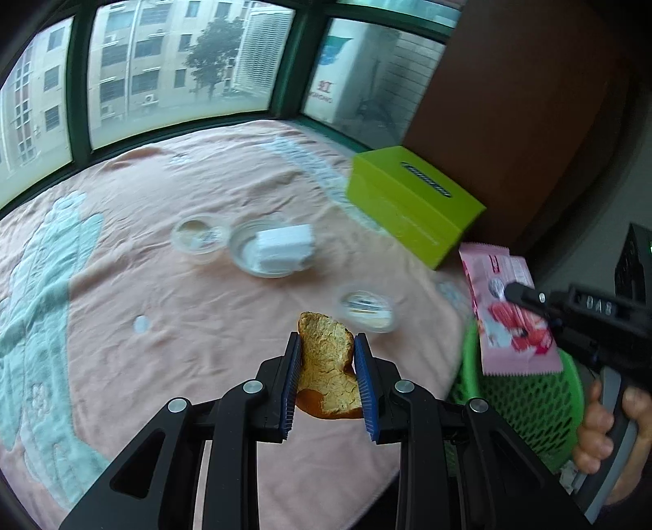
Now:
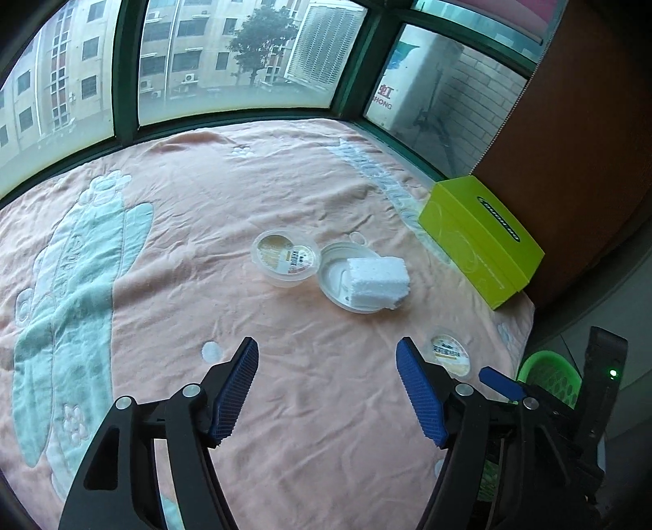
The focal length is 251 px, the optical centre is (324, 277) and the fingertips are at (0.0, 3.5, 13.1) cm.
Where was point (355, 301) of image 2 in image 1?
[264, 267]
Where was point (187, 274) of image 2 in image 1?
[126, 264]
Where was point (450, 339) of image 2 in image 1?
[369, 295]
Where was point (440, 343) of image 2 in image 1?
[356, 299]
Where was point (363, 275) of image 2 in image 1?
[269, 242]
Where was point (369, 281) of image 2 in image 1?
[273, 246]
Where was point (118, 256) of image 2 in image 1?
[74, 259]
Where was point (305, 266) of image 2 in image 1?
[215, 240]
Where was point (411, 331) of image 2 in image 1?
[328, 292]
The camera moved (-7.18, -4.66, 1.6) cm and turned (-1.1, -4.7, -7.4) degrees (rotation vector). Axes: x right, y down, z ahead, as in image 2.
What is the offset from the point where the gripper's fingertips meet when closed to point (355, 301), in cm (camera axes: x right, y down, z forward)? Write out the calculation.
Same point in image 1: (264, 267)
Lens distortion: small
Without the rotation = (264, 267) rotated by (1.1, 4.7, 7.4) degrees = (287, 256)
Shift in x = 287 − 355 = -68 px
Pixels from centre = 287 − 324 = -37 px
Depth = (focal length × move right − pixels from centre × move ahead) / shift = (251 × (-7.18) − (-37) × 1.6) / (-68) = (-1802.18 − (-59.2)) / (-68) = -1742.98 / (-68) = 25.6 cm
Right of the camera = (x − centre x) × depth / focal length = (355 − 324) × 25.6 / 251 = 3.2 cm
Down from the camera = (y − centre y) × depth / focal length = (301 − 277) × 25.6 / 251 = 2.4 cm
Offset = (right, down, depth) − fingertips = (3.2, 2.4, 25.6) − (0.0, 3.5, 13.1) = (3.2, -1.1, 12.5) cm
Between the fingers? no
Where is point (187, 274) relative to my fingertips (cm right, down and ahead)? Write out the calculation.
Same point in image 1: (126, 264)
Lens distortion: too large to triangulate
Depth ≈ 23.5 cm
Right of the camera ≈ -14.4 cm
Down from the camera ≈ -0.3 cm
Offset = (right, down, depth) − fingertips = (-14.4, -0.3, 23.5) − (0.0, 3.5, 13.1) = (-14.4, -3.8, 10.4) cm
Between the fingers? no
